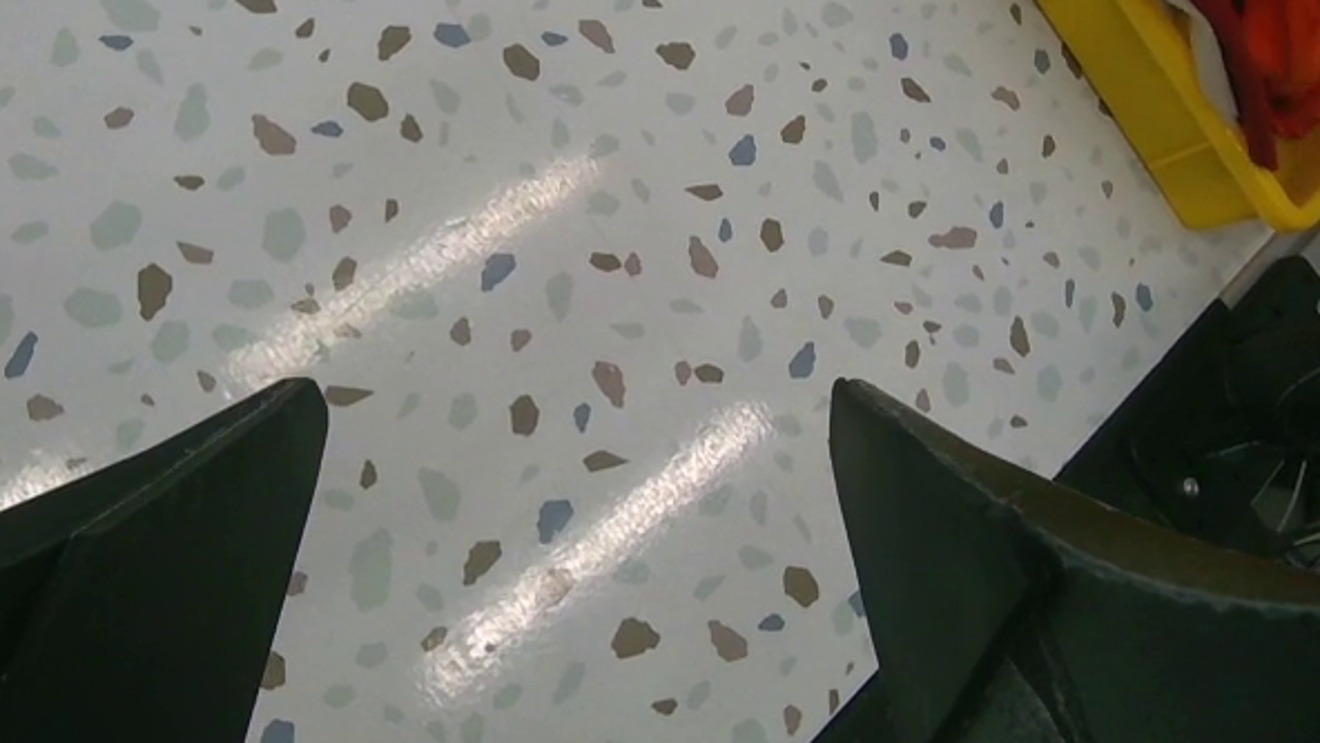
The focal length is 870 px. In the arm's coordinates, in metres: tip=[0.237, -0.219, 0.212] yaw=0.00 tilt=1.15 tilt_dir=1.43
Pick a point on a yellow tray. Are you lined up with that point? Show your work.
Yellow tray: at (1129, 43)
Spot straight below the gripper: (434, 460)
Error right in the picture ≈ 0.353 m
Error up in the picture ≈ 0.225 m
Picture right, in the arm's axes = (cos(yaw), sin(yaw)) = (cos(0.00), sin(0.00)) = (1.000, 0.000)
Picture up, in the arm's axes = (-sin(yaw), cos(yaw)) = (0.000, 1.000)
Move = error right × picture right + error up × picture up = 0.353 × (1.000, 0.000) + 0.225 × (0.000, 1.000) = (0.353, 0.225) m
New position = tip + move = (0.237, -0.219) + (0.353, 0.225) = (0.590, 0.006) m
Distance to move = √(0.353² + 0.225²) = 0.419 m
Lined up (within 0.02 m)? 0.419 ≥ 0.02, so no
